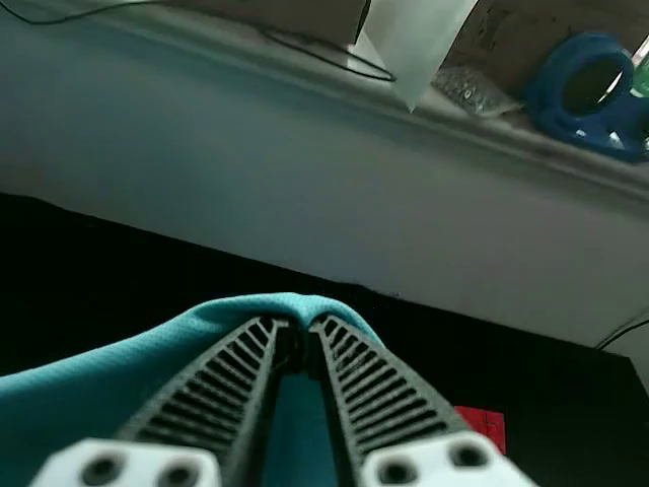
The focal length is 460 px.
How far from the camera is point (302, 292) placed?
0.568m

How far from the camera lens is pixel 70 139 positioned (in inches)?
20.27

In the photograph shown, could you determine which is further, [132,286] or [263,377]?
[132,286]

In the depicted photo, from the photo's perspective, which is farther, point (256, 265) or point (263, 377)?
point (256, 265)

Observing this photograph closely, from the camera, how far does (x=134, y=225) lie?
1.923ft

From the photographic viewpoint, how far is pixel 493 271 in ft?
1.835

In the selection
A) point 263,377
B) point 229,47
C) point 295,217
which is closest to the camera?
point 263,377

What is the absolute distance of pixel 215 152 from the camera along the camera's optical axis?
504mm

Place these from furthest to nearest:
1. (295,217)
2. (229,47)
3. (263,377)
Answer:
(295,217) → (229,47) → (263,377)

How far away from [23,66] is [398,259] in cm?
45.4

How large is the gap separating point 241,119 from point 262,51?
0.075 m

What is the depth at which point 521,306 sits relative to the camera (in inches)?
23.22

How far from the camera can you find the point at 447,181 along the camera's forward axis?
0.488 metres

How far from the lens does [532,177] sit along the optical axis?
1.548 feet

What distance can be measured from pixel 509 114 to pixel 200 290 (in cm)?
38.7

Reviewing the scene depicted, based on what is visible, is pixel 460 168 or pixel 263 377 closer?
pixel 263 377

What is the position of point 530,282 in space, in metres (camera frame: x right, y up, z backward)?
(0.257, -0.054, -0.563)

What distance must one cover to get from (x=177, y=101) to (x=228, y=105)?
0.172ft

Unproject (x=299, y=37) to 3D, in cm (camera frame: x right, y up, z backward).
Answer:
(-1.9, 19.5, -45.0)

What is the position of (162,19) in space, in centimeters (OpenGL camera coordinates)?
(-14.1, 19.5, -41.5)

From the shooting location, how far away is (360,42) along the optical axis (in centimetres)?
48.2

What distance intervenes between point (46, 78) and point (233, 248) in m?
0.271

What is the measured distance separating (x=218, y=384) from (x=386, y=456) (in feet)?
0.129
